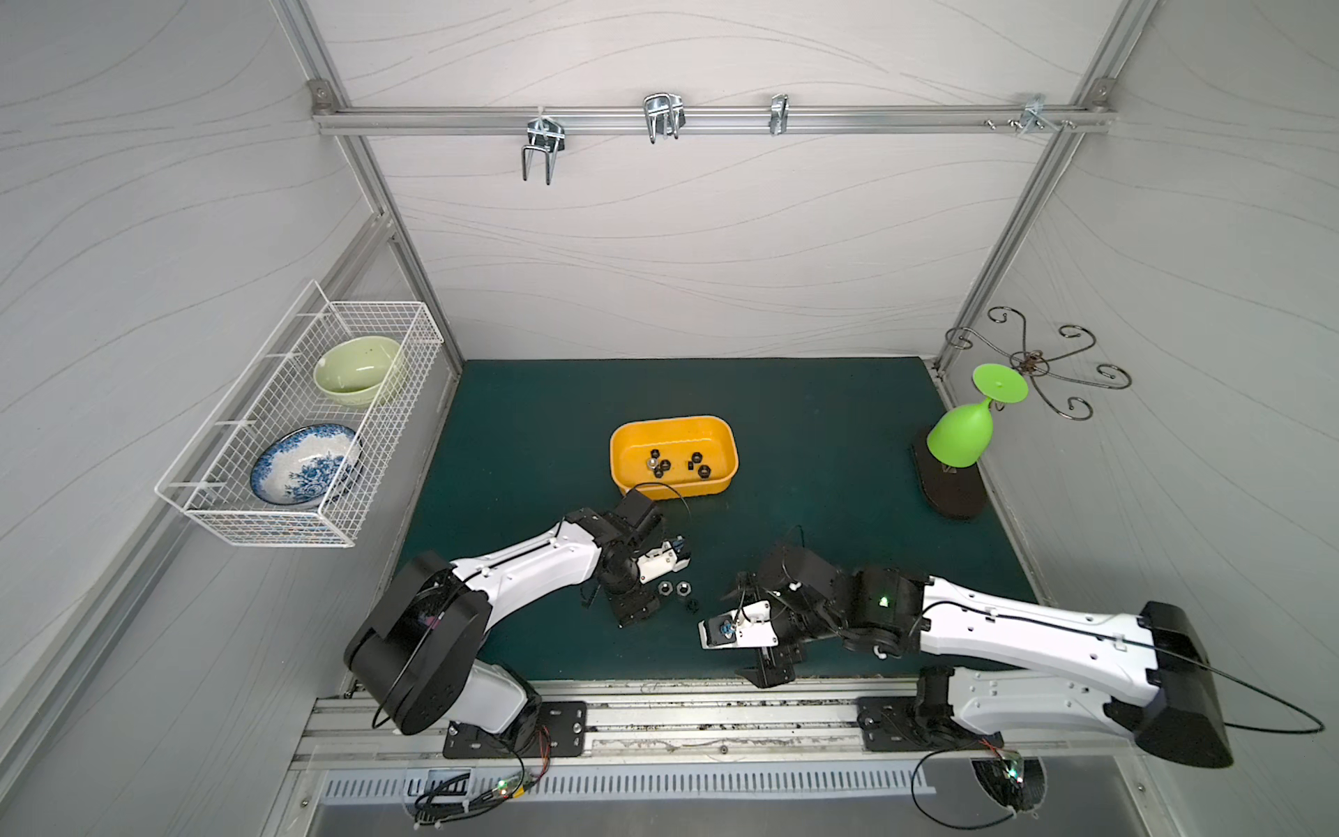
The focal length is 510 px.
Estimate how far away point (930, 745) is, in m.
0.67
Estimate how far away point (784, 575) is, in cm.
54.0
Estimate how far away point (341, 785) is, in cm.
70.9
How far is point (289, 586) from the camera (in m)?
0.73
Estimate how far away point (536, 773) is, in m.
0.71
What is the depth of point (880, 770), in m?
0.72
